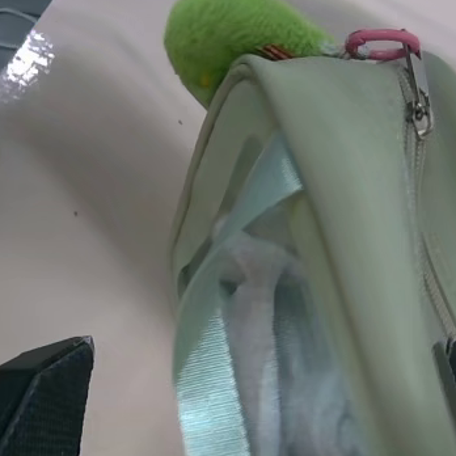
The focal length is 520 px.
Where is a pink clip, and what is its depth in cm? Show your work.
Location: (364, 36)
Edge pixels: (345, 45), (419, 45)
Apparent size = 419 - 345 = 74 px
True size ≈ 2.3 cm
Depth = focal length × true size / apparent size = 520 × 2.3 / 74 = 16.2 cm
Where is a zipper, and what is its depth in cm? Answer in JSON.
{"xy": [410, 75], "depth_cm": 14.5}
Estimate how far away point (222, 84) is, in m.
0.161
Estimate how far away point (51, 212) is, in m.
0.277
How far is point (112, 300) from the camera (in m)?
0.261
